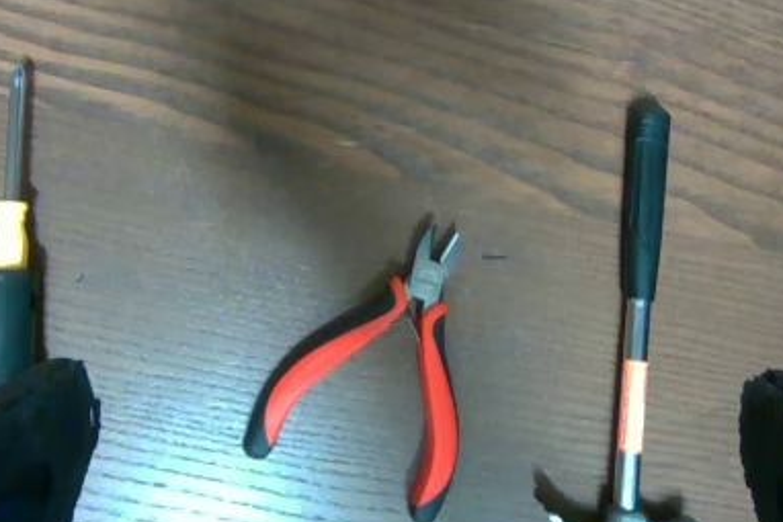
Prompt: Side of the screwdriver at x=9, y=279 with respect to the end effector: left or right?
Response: left

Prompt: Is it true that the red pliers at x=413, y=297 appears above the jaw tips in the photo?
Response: yes

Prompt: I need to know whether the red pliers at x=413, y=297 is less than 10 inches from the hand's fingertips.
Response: yes

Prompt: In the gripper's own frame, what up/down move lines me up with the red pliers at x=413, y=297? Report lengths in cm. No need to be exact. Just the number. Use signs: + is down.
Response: 9

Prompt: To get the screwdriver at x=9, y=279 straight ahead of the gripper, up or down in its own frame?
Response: down

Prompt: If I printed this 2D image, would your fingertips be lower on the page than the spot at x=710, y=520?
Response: no

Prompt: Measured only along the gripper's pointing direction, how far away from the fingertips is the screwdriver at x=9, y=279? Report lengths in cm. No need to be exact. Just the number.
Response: 11

